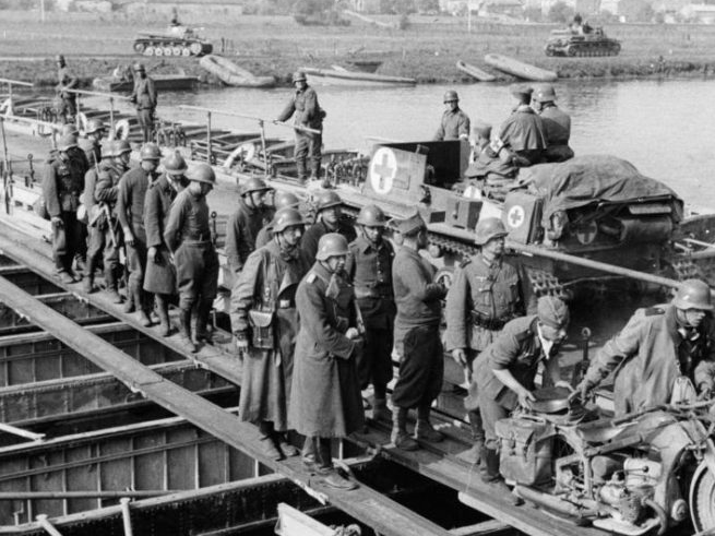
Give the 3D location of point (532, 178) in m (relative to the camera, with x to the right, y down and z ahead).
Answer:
(1.84, -0.94, 12.00)

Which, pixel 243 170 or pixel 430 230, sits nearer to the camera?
pixel 430 230

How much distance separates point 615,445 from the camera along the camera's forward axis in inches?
271

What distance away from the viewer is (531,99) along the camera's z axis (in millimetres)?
13294

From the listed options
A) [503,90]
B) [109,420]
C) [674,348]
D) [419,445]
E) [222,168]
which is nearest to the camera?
[674,348]

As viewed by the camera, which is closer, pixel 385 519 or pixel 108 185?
pixel 385 519

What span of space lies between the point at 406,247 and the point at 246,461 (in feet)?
9.32

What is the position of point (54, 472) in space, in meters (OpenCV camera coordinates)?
(-2.52, 1.70, 9.52)

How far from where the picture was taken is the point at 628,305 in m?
13.7

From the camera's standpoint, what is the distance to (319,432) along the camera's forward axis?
25.4 ft

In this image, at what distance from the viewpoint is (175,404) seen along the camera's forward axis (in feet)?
31.9

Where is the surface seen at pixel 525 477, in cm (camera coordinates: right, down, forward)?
(106, 133, 722)

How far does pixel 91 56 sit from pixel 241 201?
54.2 meters

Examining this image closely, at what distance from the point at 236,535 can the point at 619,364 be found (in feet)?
10.7

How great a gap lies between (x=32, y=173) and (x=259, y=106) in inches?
1039

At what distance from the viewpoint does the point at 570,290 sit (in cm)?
1255

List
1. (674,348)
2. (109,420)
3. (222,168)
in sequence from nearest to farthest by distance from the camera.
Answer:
(674,348) → (109,420) → (222,168)

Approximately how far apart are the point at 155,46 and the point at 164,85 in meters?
11.6

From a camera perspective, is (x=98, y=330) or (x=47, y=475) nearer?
(x=47, y=475)

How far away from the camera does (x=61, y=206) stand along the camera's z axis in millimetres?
12721

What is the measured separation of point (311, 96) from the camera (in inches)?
667

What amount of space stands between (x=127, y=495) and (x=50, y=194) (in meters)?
4.86

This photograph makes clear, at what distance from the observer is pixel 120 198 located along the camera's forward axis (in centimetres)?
1148
